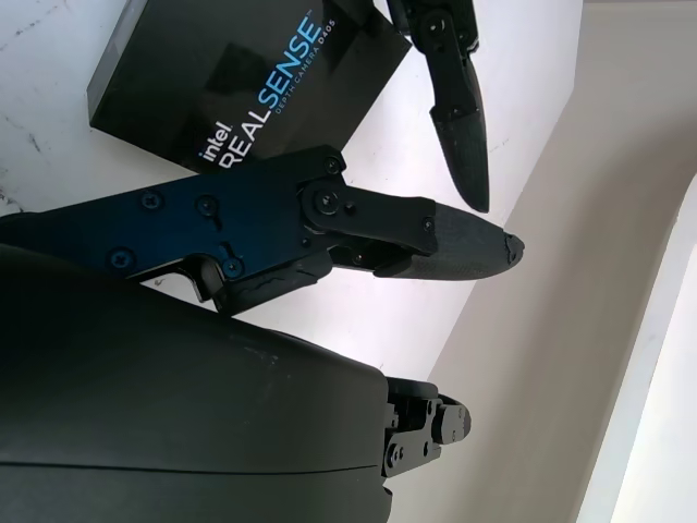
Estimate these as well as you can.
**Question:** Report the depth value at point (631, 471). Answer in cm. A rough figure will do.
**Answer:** 64

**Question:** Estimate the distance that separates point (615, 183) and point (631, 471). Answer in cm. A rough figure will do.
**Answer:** 70

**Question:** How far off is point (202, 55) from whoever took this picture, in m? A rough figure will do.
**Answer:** 0.17

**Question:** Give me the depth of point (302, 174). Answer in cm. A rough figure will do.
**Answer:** 9

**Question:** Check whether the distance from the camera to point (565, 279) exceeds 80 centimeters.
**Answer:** Yes

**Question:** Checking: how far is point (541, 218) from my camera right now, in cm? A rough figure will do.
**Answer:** 103

